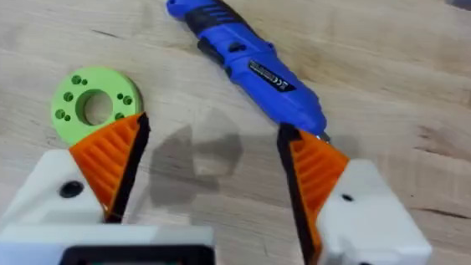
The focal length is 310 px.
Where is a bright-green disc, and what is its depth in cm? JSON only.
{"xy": [92, 80], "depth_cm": 31.3}
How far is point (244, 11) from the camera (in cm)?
34.5
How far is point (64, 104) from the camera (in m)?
0.309
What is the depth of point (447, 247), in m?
0.305
